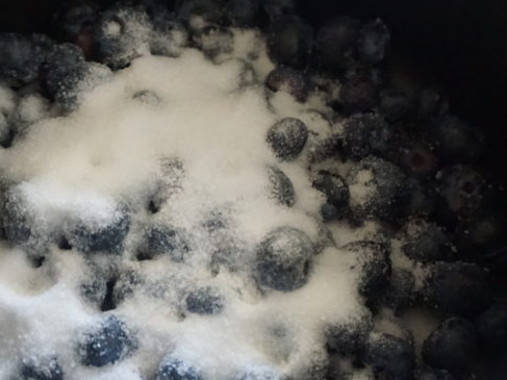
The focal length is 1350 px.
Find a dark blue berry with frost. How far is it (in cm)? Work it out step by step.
Pixel: (283, 259)
Edge pixels: (267, 288), (300, 231)
Size in pixels = sqrt((300 - 267)^2 + (288 - 231)^2) = 66 px
True size ≈ 1.5 cm
Distance from the camera = focal length * true size / size in pixels = 1350 * 1.5 / 66 = 30.7 cm
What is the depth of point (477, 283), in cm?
31.9
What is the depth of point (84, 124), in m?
0.337
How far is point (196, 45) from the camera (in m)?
0.361
